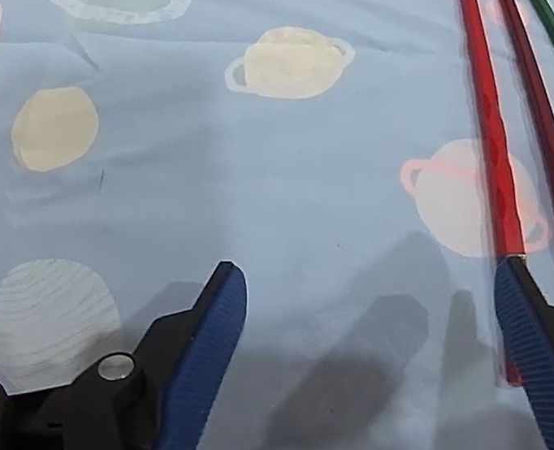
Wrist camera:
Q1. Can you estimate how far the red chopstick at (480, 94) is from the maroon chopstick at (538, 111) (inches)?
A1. Roughly 0.9 in

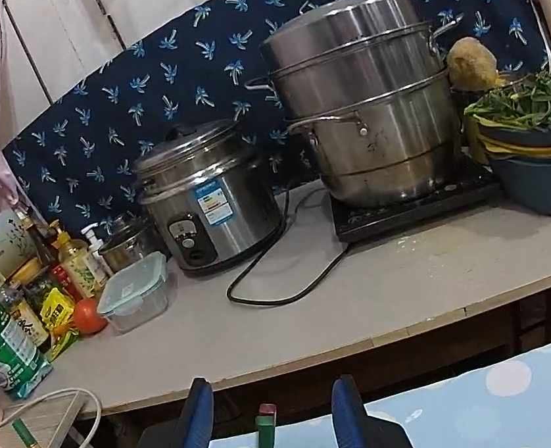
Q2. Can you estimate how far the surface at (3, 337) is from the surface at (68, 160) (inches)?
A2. Roughly 21.6 in

